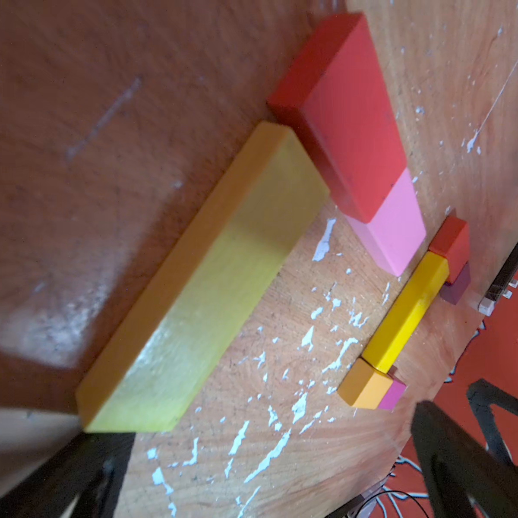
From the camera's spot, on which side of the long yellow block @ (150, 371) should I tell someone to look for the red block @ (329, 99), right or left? right
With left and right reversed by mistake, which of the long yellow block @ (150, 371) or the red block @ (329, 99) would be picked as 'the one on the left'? the red block
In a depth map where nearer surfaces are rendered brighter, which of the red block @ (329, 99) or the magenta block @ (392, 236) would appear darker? the magenta block
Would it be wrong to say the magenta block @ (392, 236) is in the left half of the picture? yes
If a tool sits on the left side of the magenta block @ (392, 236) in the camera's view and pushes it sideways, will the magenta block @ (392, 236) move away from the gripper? yes
